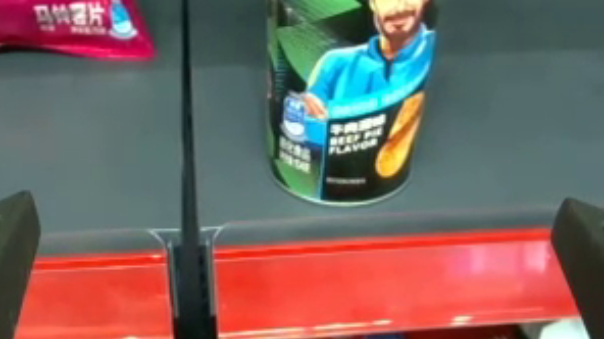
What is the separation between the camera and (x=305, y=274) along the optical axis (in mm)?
263

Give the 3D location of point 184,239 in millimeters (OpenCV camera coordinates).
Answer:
(-47, 28, 264)

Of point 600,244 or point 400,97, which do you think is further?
point 400,97

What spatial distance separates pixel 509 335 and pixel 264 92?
18.89 inches

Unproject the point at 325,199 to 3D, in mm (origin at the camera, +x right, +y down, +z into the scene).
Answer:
(9, 13, 277)

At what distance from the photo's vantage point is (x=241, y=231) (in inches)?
10.42

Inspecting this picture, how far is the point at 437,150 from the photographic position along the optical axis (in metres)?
0.319

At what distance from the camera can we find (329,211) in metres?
0.274

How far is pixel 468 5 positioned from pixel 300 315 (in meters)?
0.272

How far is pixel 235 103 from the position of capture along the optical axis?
34.6cm

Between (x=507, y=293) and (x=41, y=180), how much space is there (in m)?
0.204

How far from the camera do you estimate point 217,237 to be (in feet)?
0.857

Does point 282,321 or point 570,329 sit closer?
point 282,321

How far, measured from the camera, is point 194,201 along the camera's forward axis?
28.7 cm

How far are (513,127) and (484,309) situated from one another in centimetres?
10.2

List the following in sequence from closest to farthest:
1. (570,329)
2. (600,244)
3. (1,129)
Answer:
(600,244), (1,129), (570,329)

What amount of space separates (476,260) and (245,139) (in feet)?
0.387

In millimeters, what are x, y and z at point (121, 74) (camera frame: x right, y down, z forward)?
(-100, -51, 367)

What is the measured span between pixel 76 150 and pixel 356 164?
13.3 cm

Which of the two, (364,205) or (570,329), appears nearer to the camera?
(364,205)

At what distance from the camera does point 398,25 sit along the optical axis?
0.777 ft

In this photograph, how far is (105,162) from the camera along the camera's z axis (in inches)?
11.82

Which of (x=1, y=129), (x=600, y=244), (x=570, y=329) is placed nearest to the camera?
(x=600, y=244)
